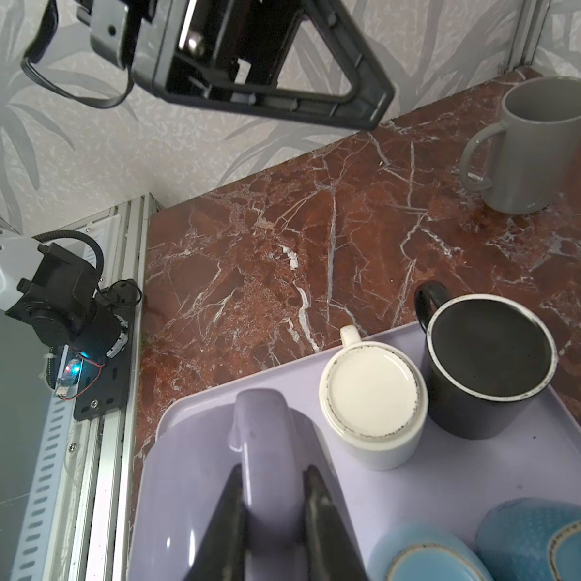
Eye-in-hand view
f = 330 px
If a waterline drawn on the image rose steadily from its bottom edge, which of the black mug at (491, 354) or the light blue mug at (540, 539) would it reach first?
The light blue mug.
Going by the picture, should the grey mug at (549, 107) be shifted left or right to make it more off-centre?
Right.
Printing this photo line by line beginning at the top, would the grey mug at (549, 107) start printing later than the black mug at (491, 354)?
No.
